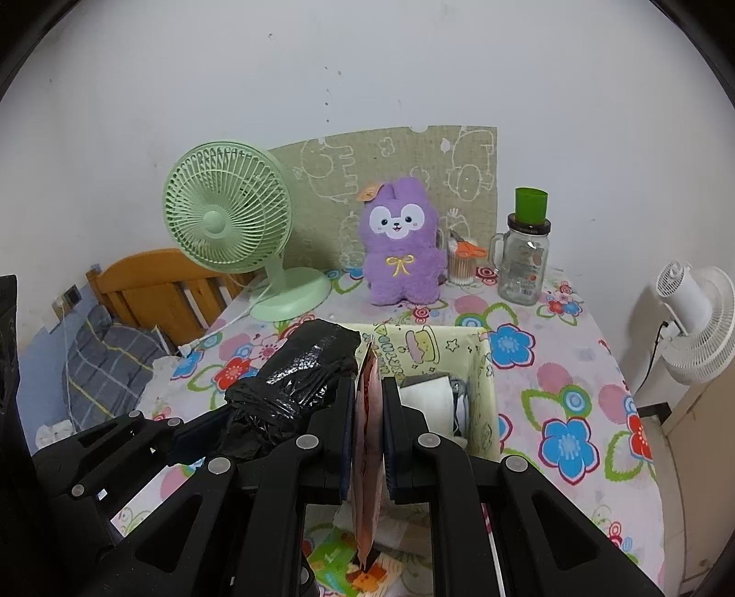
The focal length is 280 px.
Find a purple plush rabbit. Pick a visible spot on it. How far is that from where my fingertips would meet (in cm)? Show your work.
Where the fingertips would meet: pixel (367, 392), depth ~ 12.9 cm
Purple plush rabbit: pixel (404, 262), depth ~ 43.8 cm
Ahead = object depth - fingertip depth = 43.8 - 12.9 = 30.9 cm
Right of the fingertips ~ 6.0 cm
Down from the fingertips ~ -11.8 cm
Straight-line distance = sqrt(ahead**2 + right**2 + down**2) = sqrt(30.9**2 + 6.0**2 + (-11.8)**2) = 33.6 cm
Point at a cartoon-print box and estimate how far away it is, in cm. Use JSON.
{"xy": [407, 349], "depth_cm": 28.5}
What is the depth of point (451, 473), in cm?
6.3
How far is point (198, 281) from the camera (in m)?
0.68
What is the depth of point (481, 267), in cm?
52.1
